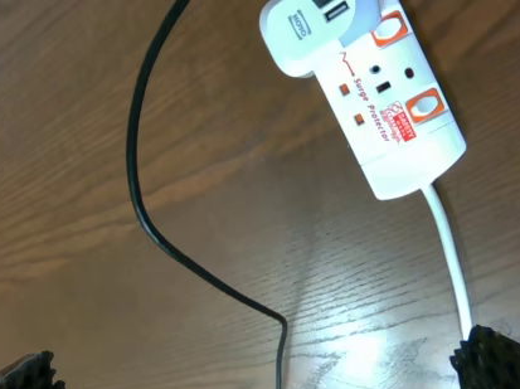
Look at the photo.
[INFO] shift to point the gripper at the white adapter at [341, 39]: 57 millimeters right; 71 millimeters up
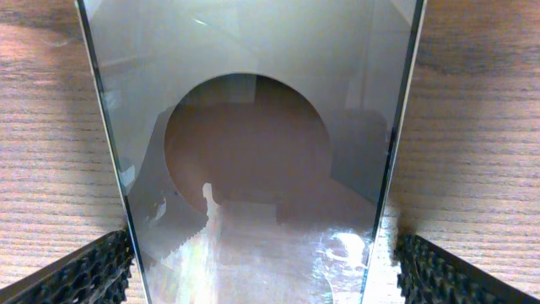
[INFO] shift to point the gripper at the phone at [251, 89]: 4 millimeters left; 57 millimeters up
